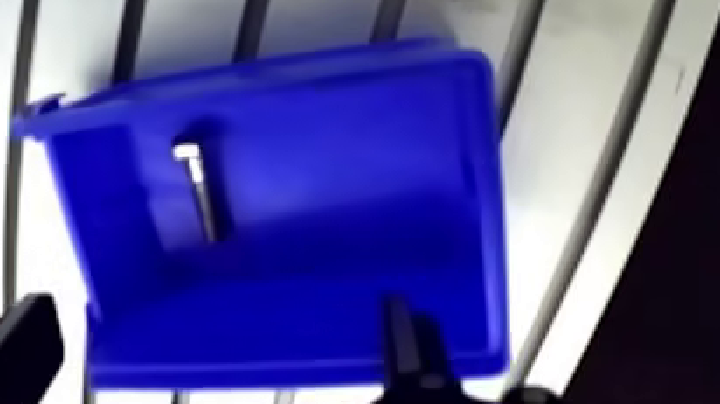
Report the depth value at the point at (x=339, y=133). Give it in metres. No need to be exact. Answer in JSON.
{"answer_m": 0.26}
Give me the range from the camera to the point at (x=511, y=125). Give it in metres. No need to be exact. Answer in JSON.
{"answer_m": 0.26}
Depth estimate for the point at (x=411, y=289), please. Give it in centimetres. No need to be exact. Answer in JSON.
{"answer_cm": 26}
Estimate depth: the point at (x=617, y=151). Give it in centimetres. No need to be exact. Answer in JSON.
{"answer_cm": 26}
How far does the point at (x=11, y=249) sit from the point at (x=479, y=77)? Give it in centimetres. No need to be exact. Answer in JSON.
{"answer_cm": 25}
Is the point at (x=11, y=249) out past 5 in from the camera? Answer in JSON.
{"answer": true}
